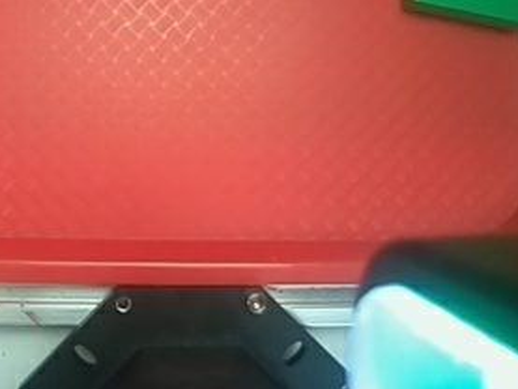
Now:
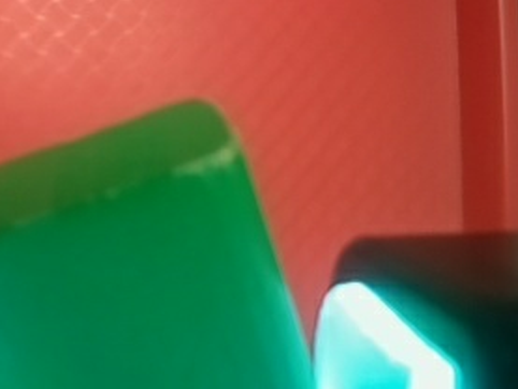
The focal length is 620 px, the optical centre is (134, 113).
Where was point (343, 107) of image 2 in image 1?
[431, 44]
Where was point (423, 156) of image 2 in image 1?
[497, 87]
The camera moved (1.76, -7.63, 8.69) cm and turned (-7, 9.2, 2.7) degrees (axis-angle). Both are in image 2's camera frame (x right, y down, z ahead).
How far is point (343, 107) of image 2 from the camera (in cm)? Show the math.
Same point in image 1: (431, 44)
Lens distortion: too large to triangulate
Depth by eye ≈ 23.2 cm
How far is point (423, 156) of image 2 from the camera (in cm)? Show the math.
Same point in image 1: (497, 87)
Lens distortion: too large to triangulate
Depth by eye ≈ 24.0 cm
